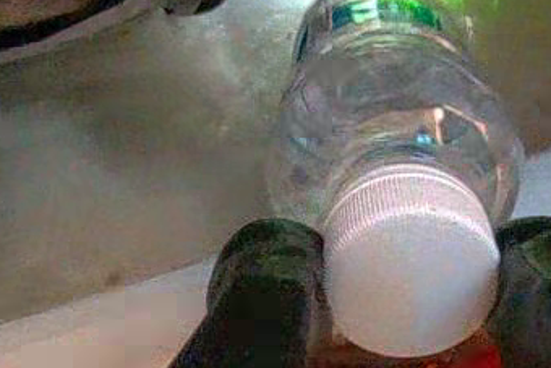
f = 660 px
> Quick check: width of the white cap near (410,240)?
Something like 2.4 cm.
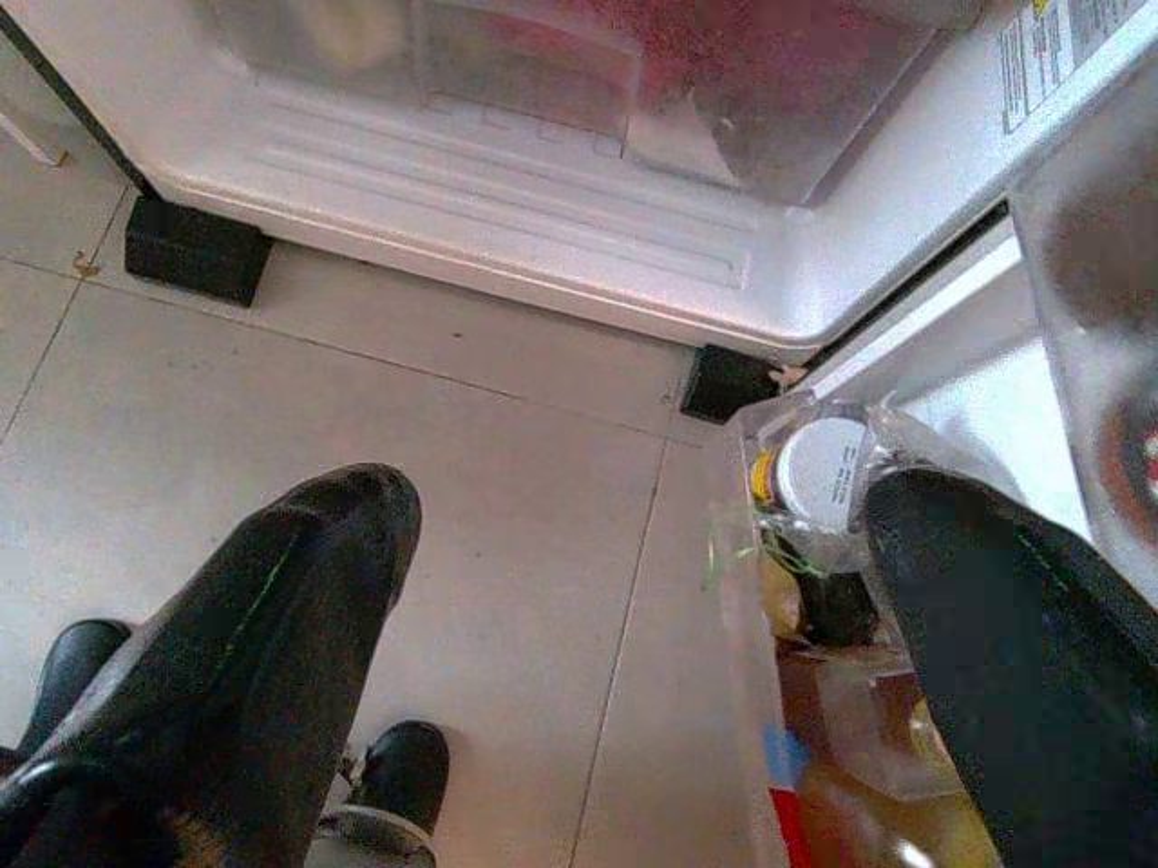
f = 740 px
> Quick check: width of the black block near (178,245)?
Something like 7.0 cm.
